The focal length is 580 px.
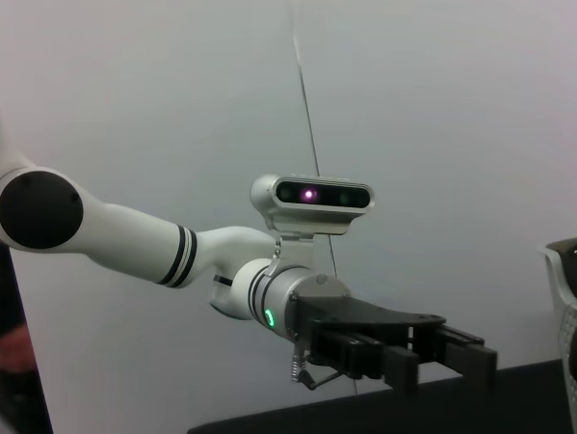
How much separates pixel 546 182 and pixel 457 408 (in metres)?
0.319

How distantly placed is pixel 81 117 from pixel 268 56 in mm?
248

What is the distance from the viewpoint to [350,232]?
0.777 m

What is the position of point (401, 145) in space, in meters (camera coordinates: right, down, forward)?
(0.149, -0.095, 0.769)

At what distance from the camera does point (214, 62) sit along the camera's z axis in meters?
0.745

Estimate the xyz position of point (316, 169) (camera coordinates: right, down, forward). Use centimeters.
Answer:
(3.7, -6.3, 77.2)

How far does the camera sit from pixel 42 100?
74.0 cm

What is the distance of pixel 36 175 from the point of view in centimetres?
44.5

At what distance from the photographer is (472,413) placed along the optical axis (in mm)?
644

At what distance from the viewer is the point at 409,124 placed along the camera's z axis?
768 millimetres

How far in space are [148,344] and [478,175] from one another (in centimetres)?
49.1

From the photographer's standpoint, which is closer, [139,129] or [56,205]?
[56,205]

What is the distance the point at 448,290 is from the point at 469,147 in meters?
0.192

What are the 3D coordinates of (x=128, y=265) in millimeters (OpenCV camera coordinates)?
(-136, 41, 498)

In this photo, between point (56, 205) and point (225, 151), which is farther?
point (225, 151)

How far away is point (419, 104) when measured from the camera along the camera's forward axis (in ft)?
2.513

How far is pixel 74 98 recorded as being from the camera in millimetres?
741

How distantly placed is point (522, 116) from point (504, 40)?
10.0 centimetres

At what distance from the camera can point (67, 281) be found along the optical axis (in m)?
0.772

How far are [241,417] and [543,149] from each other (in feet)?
1.734
